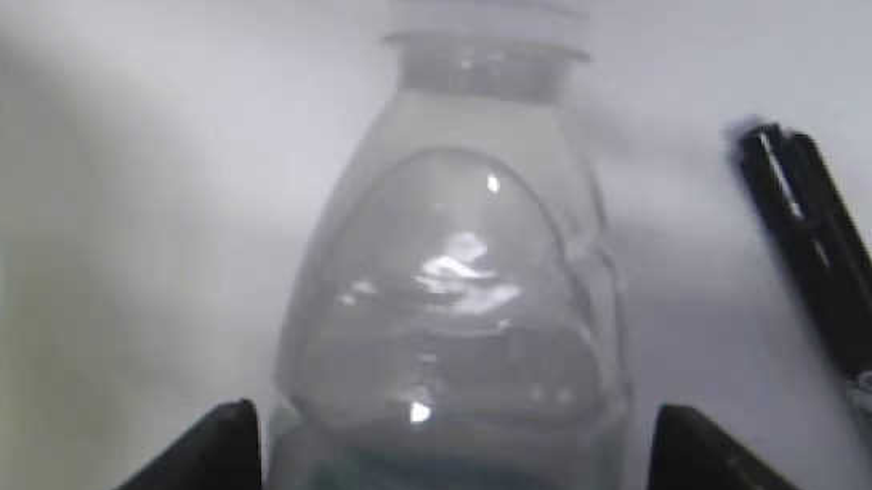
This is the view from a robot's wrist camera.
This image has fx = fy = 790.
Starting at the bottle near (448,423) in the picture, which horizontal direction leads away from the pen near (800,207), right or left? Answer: left
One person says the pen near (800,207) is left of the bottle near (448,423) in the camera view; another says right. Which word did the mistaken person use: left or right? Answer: left
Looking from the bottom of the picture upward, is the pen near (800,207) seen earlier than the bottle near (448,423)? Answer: no
